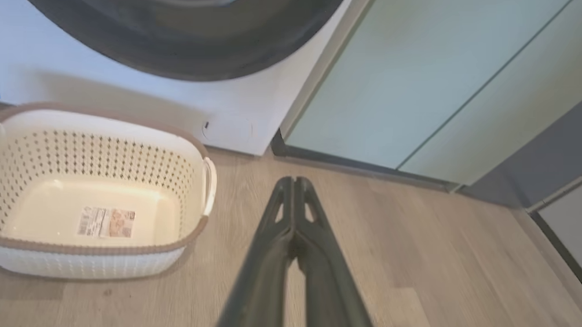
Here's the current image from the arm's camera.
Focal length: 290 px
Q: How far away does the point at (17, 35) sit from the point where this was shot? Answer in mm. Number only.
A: 445
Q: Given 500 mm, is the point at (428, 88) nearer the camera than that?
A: Nope.
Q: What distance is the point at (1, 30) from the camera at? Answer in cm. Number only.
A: 43.6
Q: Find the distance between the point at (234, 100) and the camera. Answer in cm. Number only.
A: 60.7
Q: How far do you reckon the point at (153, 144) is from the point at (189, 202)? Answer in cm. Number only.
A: 12.6
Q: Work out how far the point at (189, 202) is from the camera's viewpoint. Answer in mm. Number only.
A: 523
